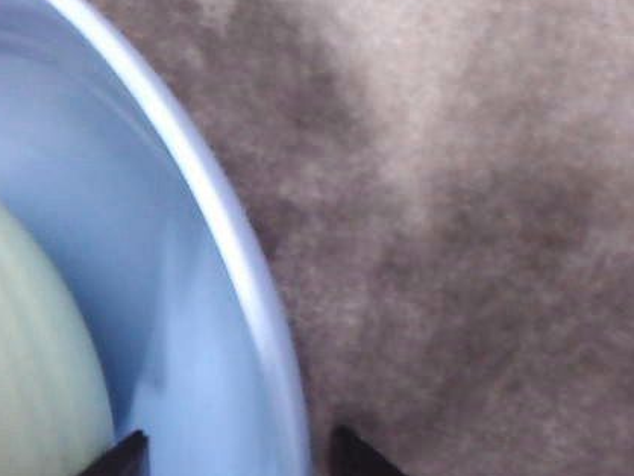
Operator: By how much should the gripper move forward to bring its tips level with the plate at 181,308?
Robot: 0.014 m
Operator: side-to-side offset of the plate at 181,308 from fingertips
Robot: left: 0.012 m
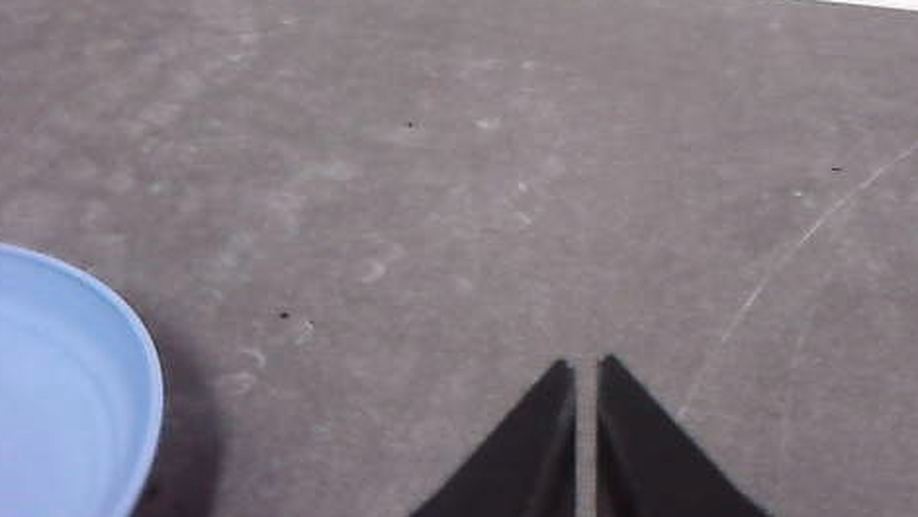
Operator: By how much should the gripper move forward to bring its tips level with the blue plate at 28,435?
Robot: 0.113 m
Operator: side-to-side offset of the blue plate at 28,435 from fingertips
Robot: left: 0.165 m
